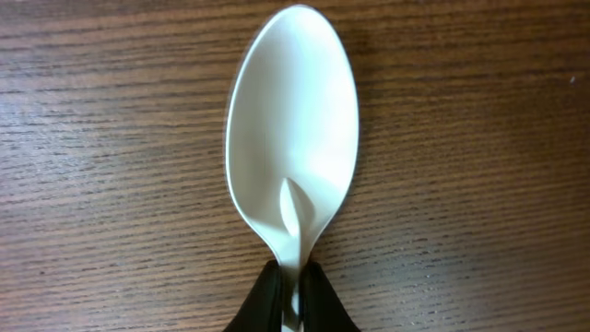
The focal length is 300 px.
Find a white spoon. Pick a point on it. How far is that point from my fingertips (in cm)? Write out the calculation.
Where the fingertips would meet: pixel (291, 274), depth ≈ 9.5 cm
White spoon: pixel (291, 135), depth ≈ 9.0 cm
Forward = object depth − fingertip depth = 9.0 − 9.5 = -0.5 cm
Right of the fingertips ≈ 0.0 cm
Down from the fingertips ≈ -4.4 cm
Straight-line distance = √(forward² + right² + down²) = √((-0.5)² + 0.0² + (-4.4)²) = 4.4 cm
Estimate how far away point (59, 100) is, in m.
0.088
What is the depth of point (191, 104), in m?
0.089
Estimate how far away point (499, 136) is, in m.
0.092
